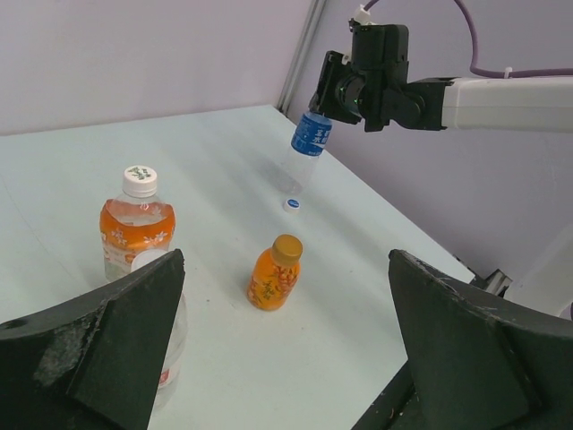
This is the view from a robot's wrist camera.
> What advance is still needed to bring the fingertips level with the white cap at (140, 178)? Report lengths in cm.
15 centimetres
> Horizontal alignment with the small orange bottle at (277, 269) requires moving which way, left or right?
left
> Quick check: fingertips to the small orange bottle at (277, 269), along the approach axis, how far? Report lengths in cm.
16 centimetres
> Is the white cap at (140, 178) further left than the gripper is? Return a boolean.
true
